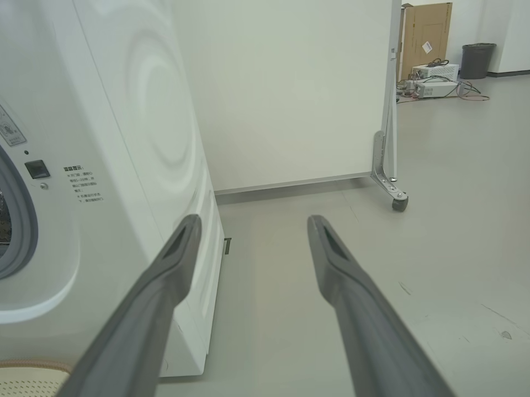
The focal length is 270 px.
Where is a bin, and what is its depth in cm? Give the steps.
Pixel: (476, 57)
Opposite edges: (461, 59), (490, 63)
Apparent span = √((490 − 461)² + (63 − 59)²) = 29 px
Physical span ≈ 39.1 cm
Distance from the camera = focal length × physical span / apparent span = 270 × 39.1 / 29 = 364.0 cm
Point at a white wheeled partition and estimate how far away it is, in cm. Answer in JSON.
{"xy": [390, 138], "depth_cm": 107.0}
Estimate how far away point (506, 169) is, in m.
1.139
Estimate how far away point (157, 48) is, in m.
0.493
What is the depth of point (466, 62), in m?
3.587
